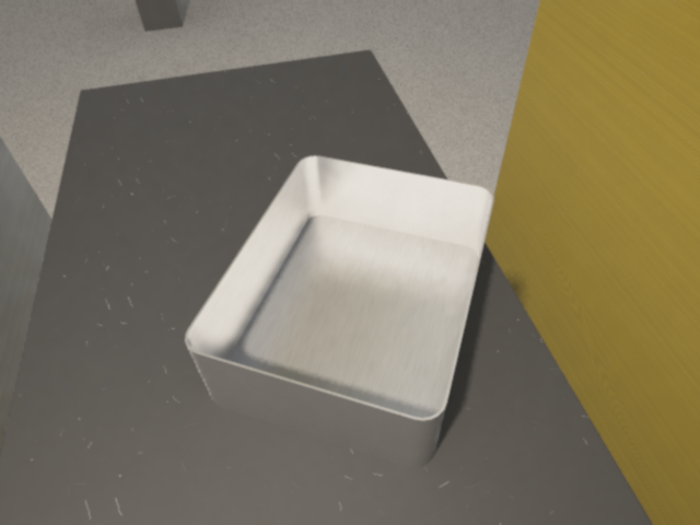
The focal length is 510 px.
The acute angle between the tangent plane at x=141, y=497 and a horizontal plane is 0 degrees.
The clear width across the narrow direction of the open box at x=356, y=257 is 8.4 inches.
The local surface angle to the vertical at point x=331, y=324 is 90 degrees.
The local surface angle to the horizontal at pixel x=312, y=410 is 90 degrees.
